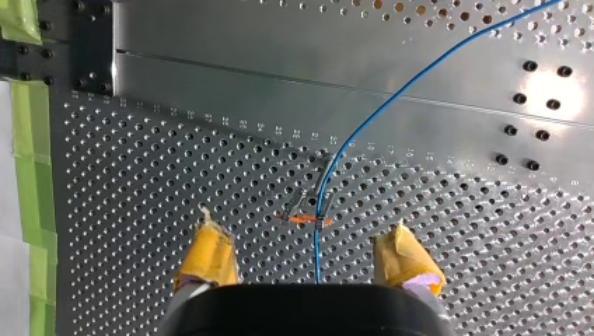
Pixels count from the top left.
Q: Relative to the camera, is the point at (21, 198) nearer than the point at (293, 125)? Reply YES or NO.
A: NO
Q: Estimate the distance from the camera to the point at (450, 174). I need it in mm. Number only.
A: 433
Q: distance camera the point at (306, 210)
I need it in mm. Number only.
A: 476
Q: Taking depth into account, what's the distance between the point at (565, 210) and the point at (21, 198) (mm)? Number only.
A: 630
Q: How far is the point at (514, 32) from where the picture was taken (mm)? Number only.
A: 383
